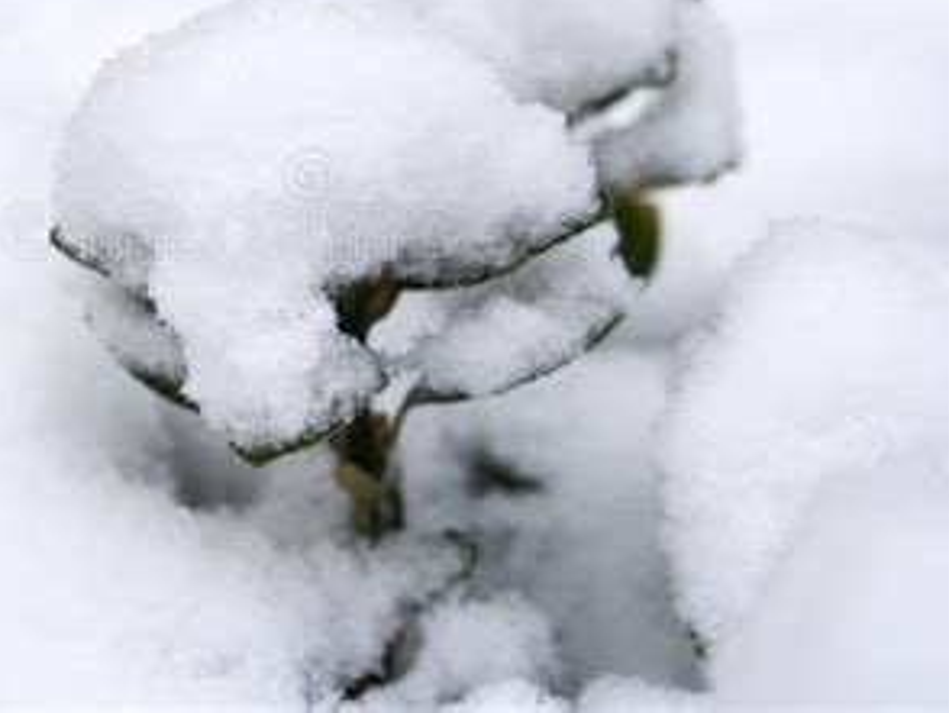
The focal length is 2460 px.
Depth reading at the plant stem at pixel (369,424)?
0.312 m
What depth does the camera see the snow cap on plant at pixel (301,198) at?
0.281 m
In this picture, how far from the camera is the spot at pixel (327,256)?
0.281 m
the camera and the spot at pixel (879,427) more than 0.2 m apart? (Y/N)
Y
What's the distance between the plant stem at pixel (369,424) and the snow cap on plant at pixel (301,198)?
0.044 m
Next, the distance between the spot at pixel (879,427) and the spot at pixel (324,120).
0.079 m
